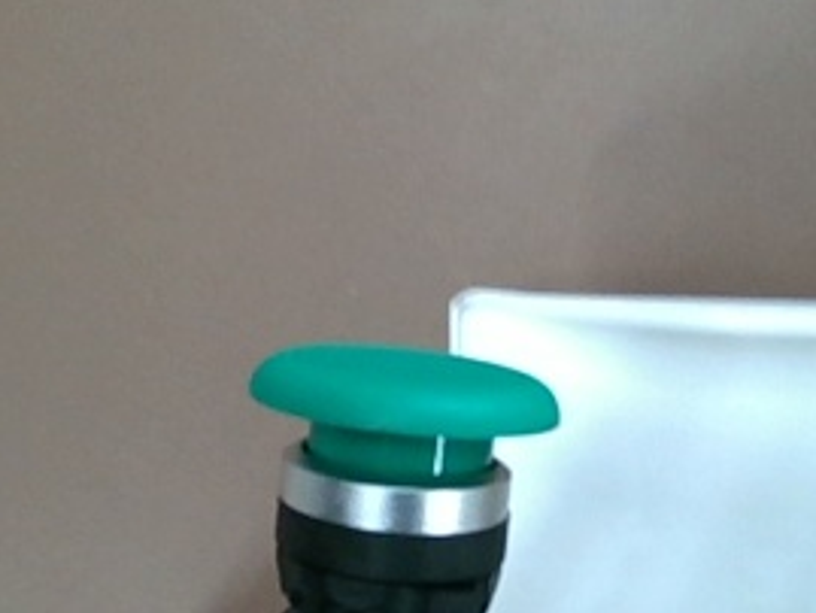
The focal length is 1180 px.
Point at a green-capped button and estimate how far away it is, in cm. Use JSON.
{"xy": [404, 417], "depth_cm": 14.2}
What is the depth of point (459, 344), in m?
0.44
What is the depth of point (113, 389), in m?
0.49
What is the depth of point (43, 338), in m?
0.49
